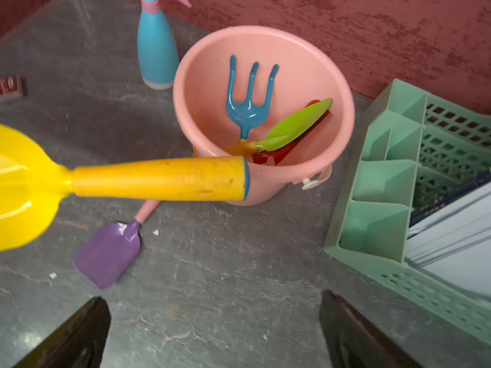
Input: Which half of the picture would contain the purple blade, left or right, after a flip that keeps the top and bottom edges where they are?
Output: Right
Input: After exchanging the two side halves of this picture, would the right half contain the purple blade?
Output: Yes
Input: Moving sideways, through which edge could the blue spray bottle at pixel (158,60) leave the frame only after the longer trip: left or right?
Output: Right
